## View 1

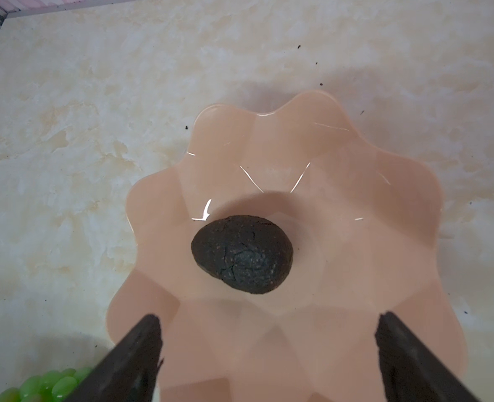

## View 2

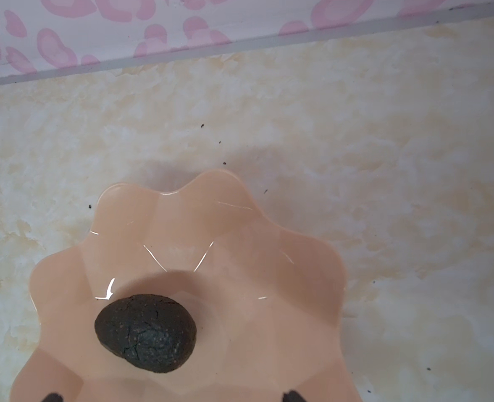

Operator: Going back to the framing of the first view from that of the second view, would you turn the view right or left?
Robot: left
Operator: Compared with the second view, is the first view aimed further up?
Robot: no
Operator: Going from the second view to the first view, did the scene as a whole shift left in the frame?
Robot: no
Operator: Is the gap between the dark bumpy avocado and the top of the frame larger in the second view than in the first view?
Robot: yes
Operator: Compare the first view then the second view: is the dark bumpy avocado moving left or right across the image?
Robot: left
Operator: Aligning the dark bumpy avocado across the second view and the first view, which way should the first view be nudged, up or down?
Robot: down
